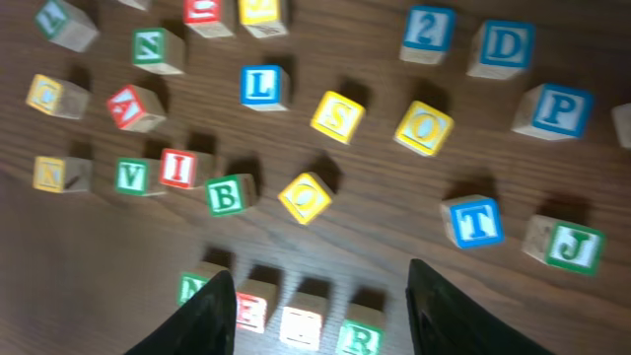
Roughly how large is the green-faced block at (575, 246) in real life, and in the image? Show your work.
Real size: about 2.9 cm
Opposite edges: (569, 269), (581, 226)
Apparent size = sqrt((581 - 569)^2 + (269 - 226)^2) = 45 px
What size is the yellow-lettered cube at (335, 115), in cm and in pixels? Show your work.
Real size: about 3.1 cm
Opposite edges: (319, 107), (357, 126)
Apparent size = sqrt((357 - 319)^2 + (126 - 107)^2) = 42 px
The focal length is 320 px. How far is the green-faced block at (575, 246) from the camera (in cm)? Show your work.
Depth = focal length * real size / apparent size = 320 * 2.9 / 45 = 20.6 cm
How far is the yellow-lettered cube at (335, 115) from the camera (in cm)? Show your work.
Depth = focal length * real size / apparent size = 320 * 3.1 / 42 = 23.6 cm
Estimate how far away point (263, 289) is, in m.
0.269
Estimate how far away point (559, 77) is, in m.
0.234
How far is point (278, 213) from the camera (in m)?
0.279
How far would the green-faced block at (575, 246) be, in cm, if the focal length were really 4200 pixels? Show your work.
Depth = focal length * real size / apparent size = 4200 * 2.9 / 45 = 270.7 cm
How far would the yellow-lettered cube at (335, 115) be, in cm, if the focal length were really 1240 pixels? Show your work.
Depth = focal length * real size / apparent size = 1240 * 3.1 / 42 = 91.5 cm
